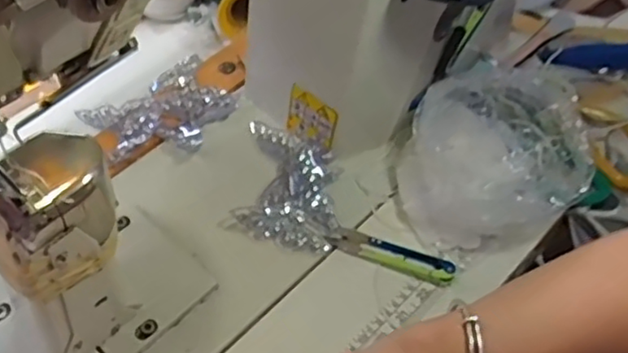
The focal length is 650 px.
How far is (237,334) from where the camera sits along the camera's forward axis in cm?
47.3

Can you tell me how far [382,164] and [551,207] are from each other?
5.56 inches

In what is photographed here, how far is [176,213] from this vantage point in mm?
528

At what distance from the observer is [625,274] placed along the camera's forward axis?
0.356 metres

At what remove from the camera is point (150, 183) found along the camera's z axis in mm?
542

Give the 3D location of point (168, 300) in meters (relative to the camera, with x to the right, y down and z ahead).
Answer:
(-0.109, 0.093, 0.475)

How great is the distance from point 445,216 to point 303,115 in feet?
0.481

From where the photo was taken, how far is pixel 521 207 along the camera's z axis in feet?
1.674

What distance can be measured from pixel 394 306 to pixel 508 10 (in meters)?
0.349

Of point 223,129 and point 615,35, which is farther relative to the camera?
point 615,35

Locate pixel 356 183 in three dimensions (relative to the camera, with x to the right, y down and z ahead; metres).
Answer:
(0.035, 0.006, 0.576)

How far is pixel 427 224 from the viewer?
1.759 feet

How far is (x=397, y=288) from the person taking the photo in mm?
509

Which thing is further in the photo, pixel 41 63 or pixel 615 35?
pixel 615 35

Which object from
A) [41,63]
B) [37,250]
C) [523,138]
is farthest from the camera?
[523,138]

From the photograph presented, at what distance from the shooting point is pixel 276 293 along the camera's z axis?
19.46 inches

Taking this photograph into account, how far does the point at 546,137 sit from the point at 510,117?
0.032 m

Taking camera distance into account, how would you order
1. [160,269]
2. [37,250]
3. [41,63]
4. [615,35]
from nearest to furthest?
1. [41,63]
2. [37,250]
3. [160,269]
4. [615,35]

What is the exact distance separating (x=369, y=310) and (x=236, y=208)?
133mm

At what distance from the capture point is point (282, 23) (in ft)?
1.692

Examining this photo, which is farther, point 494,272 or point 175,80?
point 175,80

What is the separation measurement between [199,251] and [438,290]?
0.185 m

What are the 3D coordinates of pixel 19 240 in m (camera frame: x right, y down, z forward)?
(-0.153, 0.033, 0.318)
